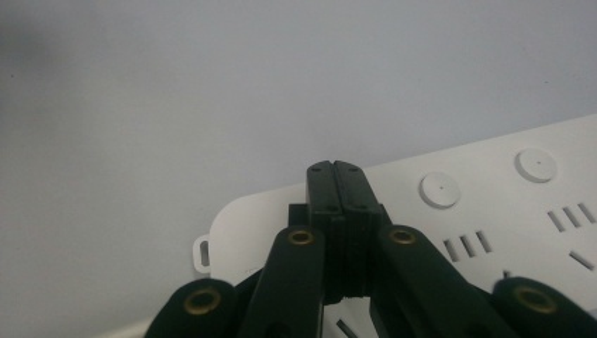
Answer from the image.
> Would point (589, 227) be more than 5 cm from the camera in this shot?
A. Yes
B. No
A
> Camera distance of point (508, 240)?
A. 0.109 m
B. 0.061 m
A
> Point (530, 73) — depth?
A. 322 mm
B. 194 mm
B
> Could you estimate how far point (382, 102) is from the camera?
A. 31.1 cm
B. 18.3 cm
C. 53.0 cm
B
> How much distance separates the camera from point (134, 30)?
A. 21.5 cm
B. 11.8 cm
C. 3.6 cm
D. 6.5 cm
A
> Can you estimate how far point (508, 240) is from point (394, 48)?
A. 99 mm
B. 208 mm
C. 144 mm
C
